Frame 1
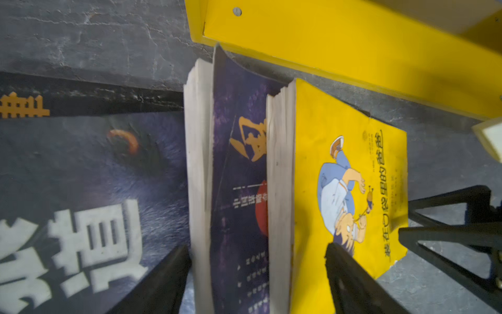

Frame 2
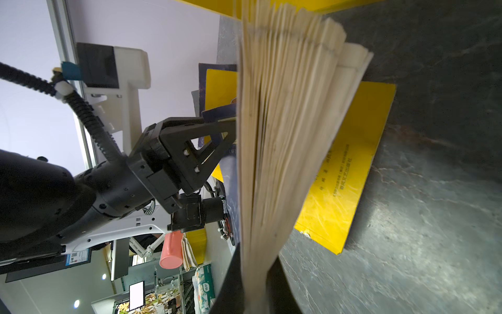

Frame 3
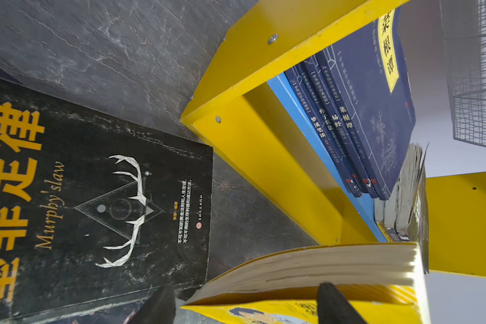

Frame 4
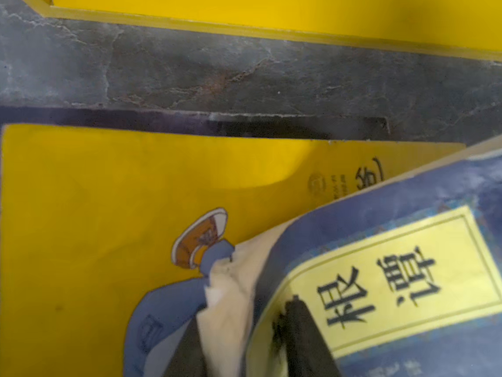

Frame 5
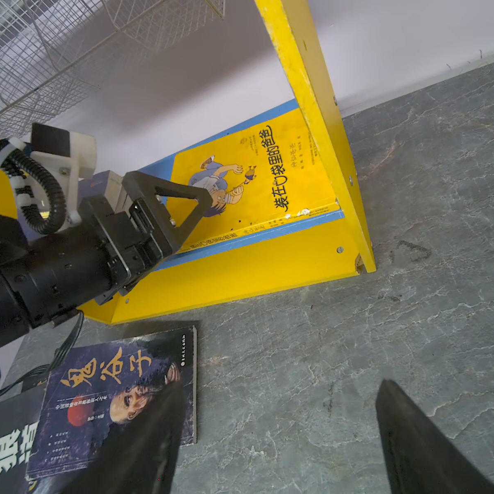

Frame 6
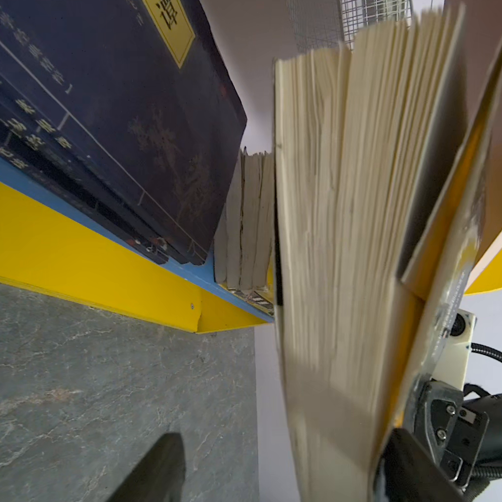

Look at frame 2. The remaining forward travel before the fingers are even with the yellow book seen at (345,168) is 7 centimeters.
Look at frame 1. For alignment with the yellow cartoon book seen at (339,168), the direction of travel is right.
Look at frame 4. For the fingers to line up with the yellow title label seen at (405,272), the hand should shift 5 centimeters right.
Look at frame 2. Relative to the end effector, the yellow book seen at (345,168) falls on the right.
